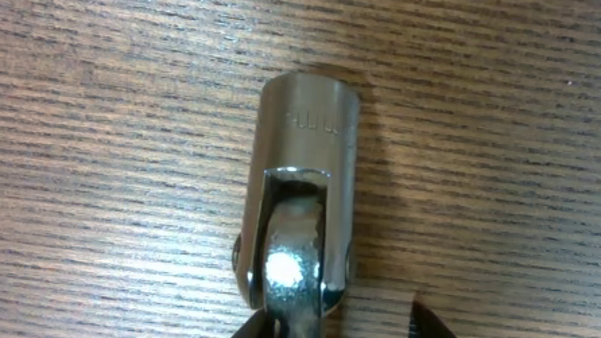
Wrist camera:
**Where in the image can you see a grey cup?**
I can't tell, because I don't see any grey cup.

